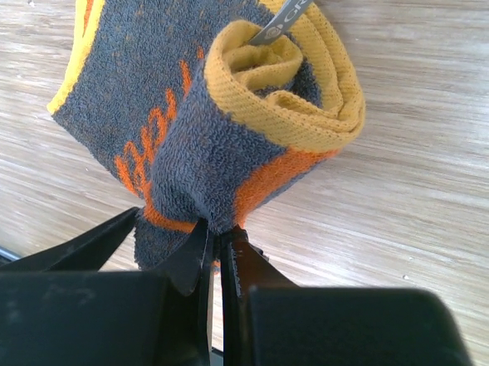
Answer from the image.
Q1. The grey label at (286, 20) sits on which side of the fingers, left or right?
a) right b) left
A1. a

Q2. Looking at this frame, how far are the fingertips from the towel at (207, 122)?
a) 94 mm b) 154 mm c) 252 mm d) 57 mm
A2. d

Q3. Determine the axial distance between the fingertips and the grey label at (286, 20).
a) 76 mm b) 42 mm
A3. b

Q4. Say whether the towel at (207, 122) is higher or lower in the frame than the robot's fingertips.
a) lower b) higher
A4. b

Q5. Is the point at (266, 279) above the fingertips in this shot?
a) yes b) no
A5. b

